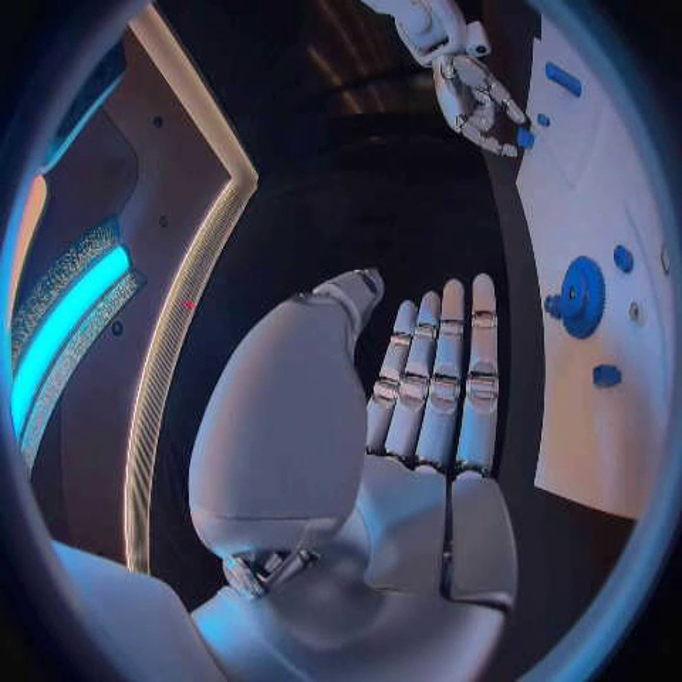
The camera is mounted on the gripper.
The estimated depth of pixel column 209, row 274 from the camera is 1.058 m.
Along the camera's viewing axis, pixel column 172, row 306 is 0.882 m out.
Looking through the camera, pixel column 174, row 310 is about 0.889 m away.
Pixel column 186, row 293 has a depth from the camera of 0.947 m.
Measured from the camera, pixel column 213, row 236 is 1.054 m away.
